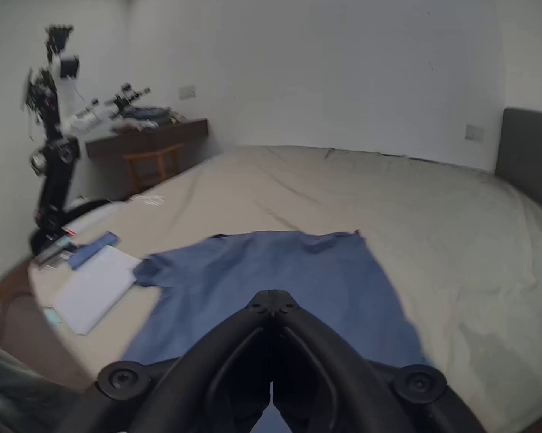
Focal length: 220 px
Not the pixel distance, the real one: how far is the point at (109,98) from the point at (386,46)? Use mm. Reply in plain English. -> Roughly 2309 millimeters.
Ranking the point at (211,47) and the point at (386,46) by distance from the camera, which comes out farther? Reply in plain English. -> The point at (211,47) is more distant.
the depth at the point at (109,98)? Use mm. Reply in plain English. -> The camera is 1435 millimeters from the point at (109,98).
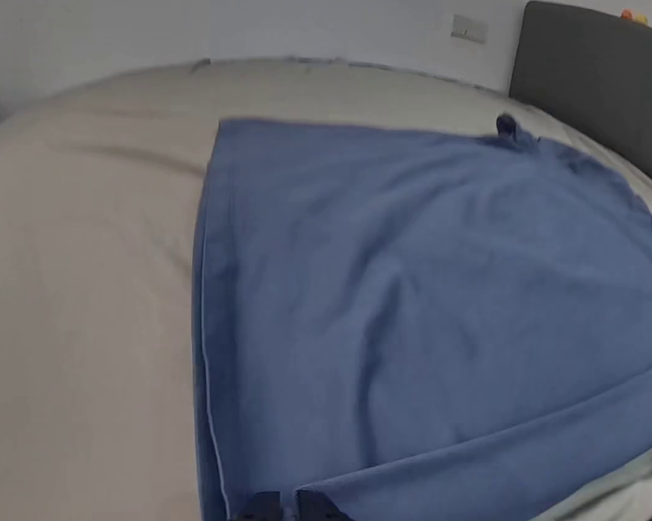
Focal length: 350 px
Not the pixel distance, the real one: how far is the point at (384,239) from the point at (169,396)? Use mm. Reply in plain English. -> Roughly 170 millimeters.
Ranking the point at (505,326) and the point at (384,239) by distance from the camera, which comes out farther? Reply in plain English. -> The point at (384,239) is more distant.
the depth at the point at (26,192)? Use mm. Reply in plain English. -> The camera is 316 millimeters from the point at (26,192).
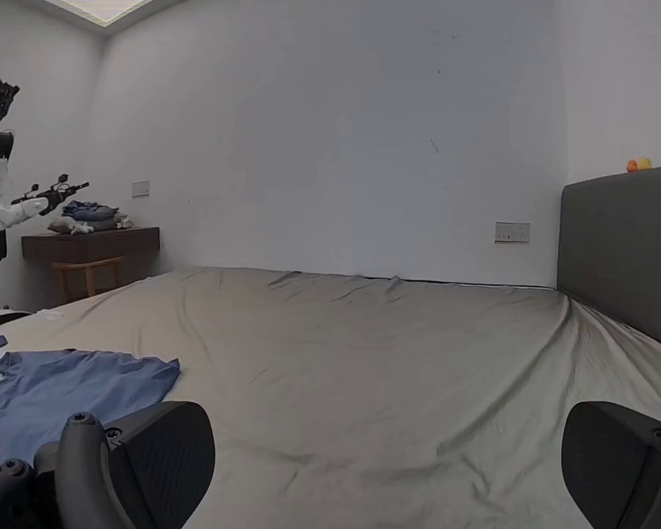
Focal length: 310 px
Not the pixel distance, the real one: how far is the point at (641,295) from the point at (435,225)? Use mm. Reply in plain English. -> Roughly 945 millimeters.
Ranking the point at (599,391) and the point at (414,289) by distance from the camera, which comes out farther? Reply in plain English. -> The point at (414,289) is more distant.
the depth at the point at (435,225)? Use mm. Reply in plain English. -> The camera is 1403 millimeters from the point at (435,225).
